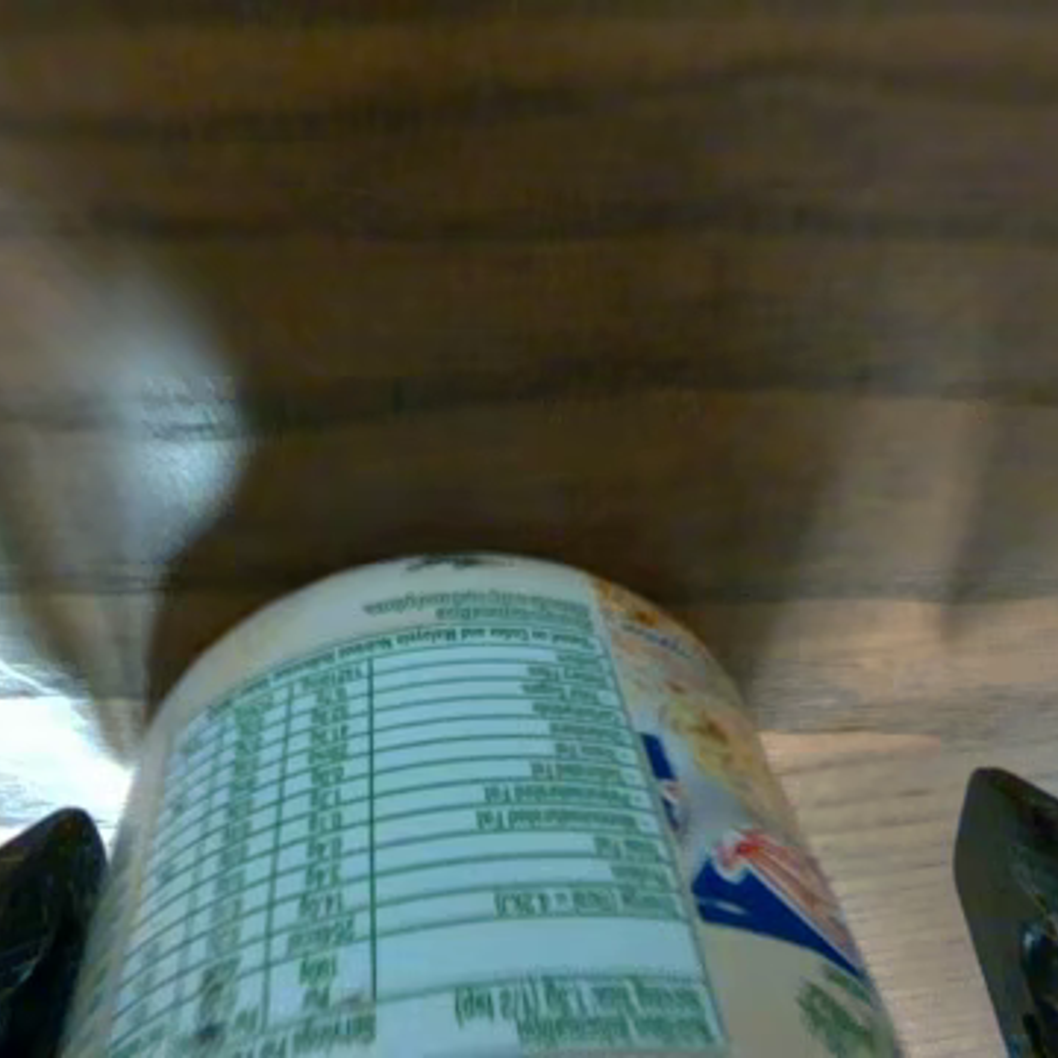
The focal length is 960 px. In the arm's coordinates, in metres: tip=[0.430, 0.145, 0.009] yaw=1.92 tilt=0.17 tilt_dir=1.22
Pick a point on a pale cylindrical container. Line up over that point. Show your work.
Pale cylindrical container: pixel (462, 856)
Going straight down, the gripper lands at: (487, 744)
Offset right in the picture ≈ -0.005 m
Offset up in the picture ≈ 0.026 m (as if seen from straight overhead; perspective puts the point's pixel below the landing spot)
Picture right, in the arm's axes = (cos(yaw), sin(yaw)) = (cos(1.92), sin(1.92)) = (-0.342, 0.940)
Picture up, in the arm's axes = (-sin(yaw), cos(yaw)) = (-0.940, -0.342)
Move = offset right * picture right + offset up * picture up = -0.005 * (-0.342, 0.940) + 0.026 * (-0.940, -0.342) = (-0.023, -0.014) m
Goal = tip + move = (0.430, 0.145) + (-0.023, -0.014) = (0.407, 0.131) m
Distance to move = sqrt((-0.023)^2 + (-0.014)^2) = 0.027 m
Lined up already (within 0.02 m)? 0.027 >= 0.02, so no
